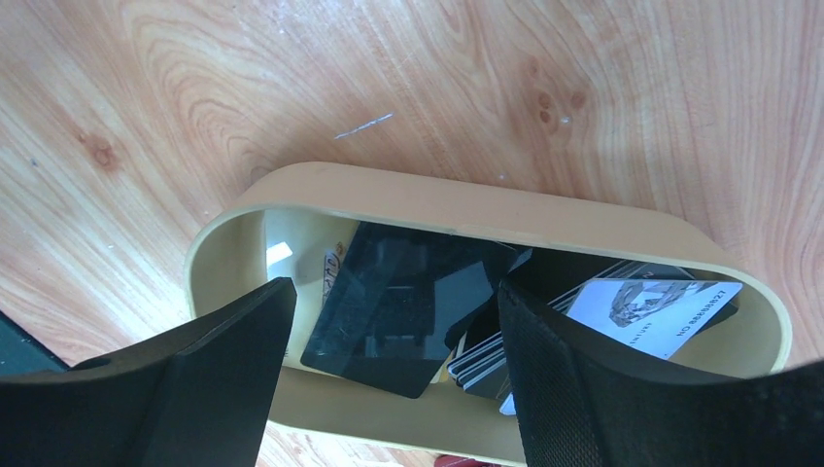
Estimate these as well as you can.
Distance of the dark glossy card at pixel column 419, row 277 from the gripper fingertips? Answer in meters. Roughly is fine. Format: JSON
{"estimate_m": 0.01}

